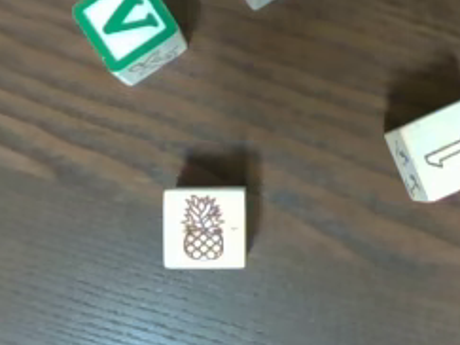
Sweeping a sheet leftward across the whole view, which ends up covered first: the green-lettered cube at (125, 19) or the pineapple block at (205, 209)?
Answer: the pineapple block
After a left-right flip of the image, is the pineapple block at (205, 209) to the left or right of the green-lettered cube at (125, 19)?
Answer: left
